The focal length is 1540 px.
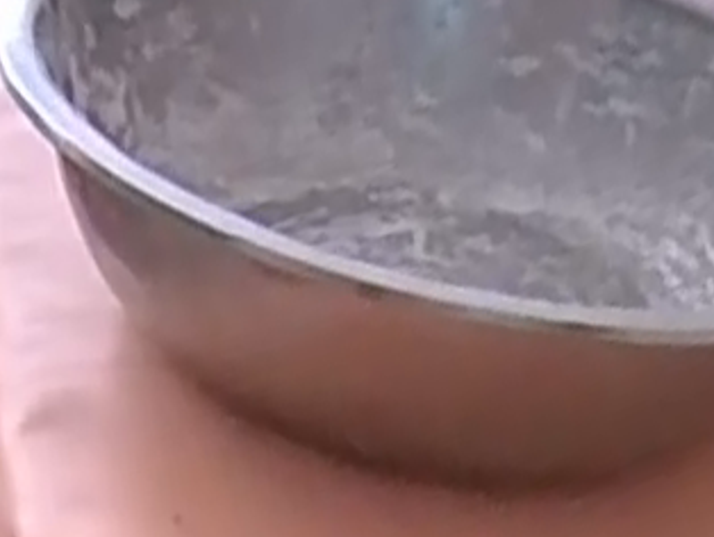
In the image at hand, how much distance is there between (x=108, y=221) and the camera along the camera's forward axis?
1.715ft

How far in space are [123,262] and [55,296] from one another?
0.05 metres

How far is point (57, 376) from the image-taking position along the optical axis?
52.2 cm

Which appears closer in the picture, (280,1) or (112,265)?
(112,265)

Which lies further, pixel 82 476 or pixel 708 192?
pixel 708 192

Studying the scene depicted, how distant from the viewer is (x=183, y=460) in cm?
48.7

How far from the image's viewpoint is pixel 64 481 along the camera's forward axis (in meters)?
0.47

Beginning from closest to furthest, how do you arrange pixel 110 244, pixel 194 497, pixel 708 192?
1. pixel 194 497
2. pixel 110 244
3. pixel 708 192

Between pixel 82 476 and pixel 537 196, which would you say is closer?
pixel 82 476

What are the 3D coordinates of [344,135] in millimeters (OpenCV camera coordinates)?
(-6, -62, 716)

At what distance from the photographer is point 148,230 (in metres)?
0.52

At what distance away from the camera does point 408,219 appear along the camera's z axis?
0.68 m

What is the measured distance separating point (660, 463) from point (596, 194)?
0.699 ft

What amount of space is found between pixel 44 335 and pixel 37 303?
0.02m

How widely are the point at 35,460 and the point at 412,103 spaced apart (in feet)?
1.00

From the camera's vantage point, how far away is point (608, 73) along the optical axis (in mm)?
713

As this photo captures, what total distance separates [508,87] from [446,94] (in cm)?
2.9

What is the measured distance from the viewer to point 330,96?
28.13 inches

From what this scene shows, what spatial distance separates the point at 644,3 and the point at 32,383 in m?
0.33

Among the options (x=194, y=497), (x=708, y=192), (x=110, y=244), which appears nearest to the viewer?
(x=194, y=497)

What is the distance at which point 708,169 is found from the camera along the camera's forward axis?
680 mm

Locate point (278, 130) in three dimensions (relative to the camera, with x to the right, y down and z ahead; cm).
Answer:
(-3.6, -6.2, 69.8)

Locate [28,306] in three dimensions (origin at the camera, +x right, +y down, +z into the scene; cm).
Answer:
(-12.0, 1.4, 55.6)
